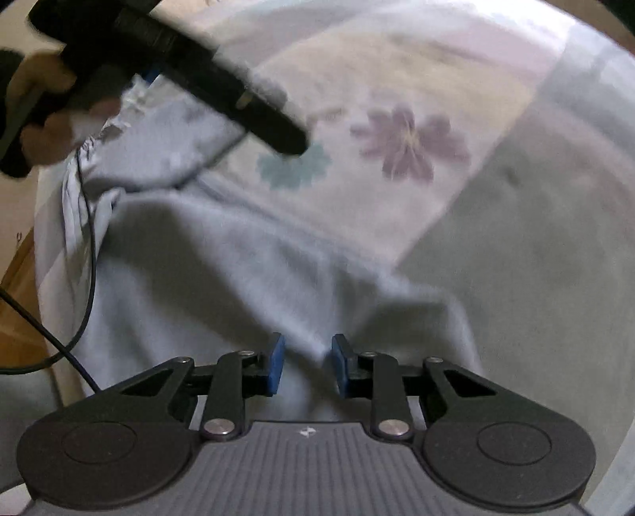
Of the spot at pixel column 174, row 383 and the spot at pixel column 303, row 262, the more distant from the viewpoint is the spot at pixel column 303, row 262.
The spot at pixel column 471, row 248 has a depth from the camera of 192 millimetres.
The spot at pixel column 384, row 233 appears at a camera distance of 213 millimetres.
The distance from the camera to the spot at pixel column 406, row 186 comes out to 225 millimetres.
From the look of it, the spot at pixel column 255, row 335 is 170 millimetres from the camera.
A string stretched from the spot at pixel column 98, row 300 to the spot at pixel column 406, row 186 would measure 277 millimetres.
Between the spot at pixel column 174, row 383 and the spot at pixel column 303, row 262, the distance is 115 millimetres.
